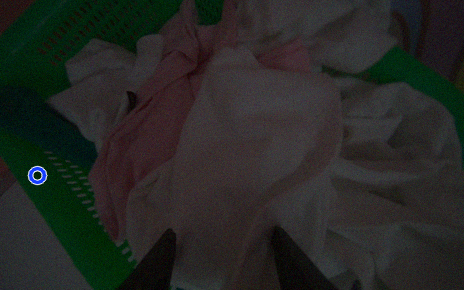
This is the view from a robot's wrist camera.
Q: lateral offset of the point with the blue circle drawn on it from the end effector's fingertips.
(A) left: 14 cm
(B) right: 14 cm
(A) left: 14 cm
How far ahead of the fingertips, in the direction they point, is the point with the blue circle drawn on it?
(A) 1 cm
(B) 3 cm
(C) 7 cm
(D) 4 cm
(D) 4 cm
